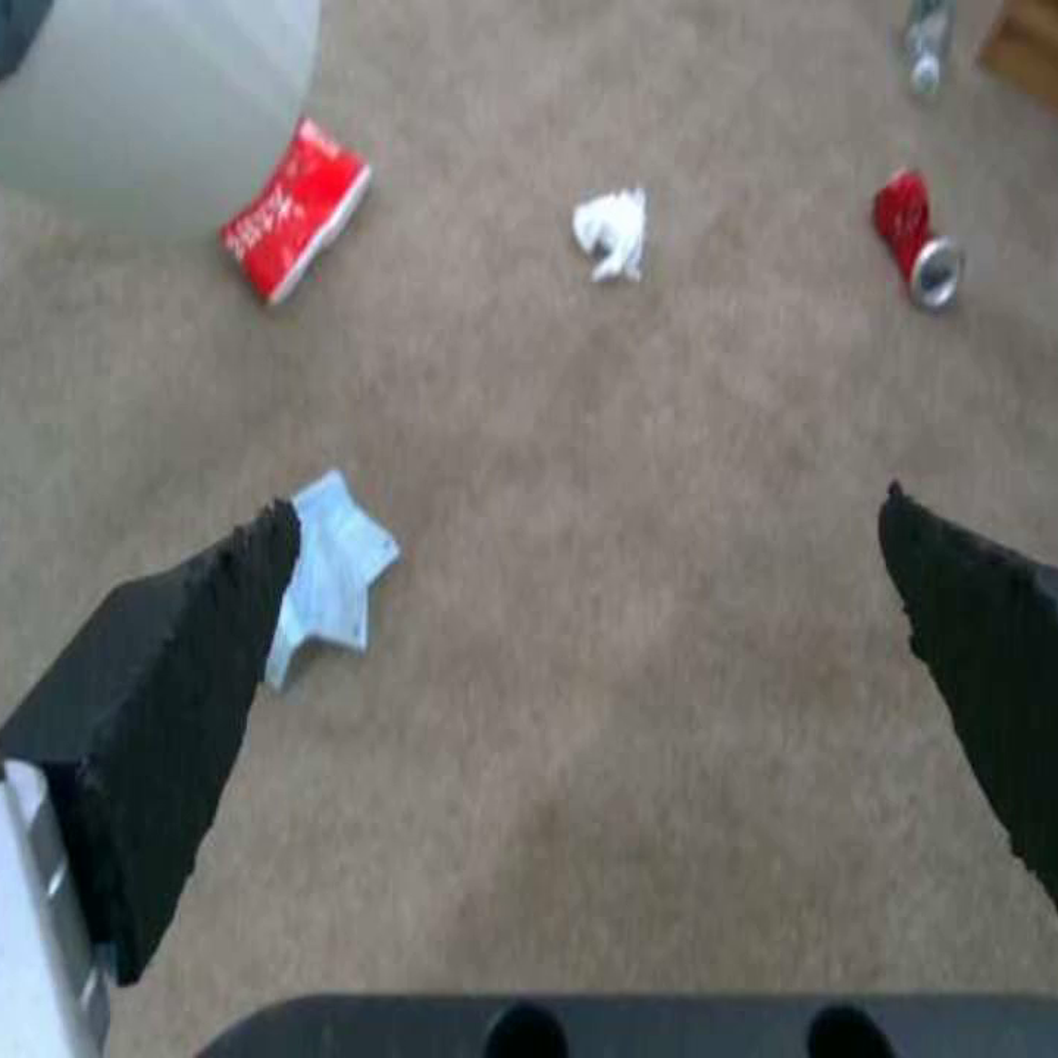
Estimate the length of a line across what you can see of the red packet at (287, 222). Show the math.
Actual size ≈ 14.4 cm
Opposite edges: (248, 275), (342, 149)
Apparent size = √((342 - 248)² + (275 - 149)²) = 157 px
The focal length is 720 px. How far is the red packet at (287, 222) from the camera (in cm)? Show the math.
Distance = focal length · actual size / apparent size = 720 · 14.4 / 157 = 66.0 cm
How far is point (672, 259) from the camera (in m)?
0.747
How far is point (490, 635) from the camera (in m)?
0.519
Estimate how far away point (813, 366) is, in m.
0.711
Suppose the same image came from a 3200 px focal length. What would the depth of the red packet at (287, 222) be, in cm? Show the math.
Distance = focal length · actual size / apparent size = 3200 · 14.4 / 157 = 293.5 cm
